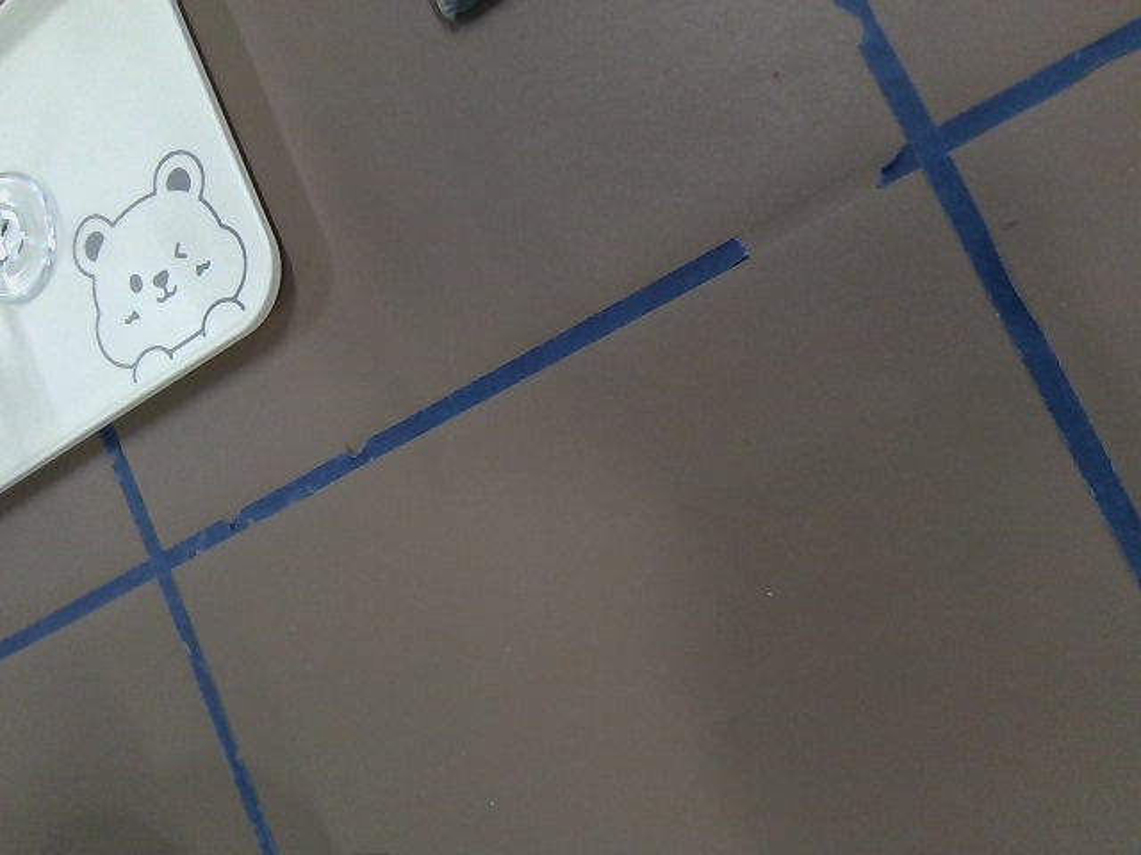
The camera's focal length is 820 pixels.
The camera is 32.1 cm above the work surface.
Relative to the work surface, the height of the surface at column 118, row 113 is 0.0 cm.
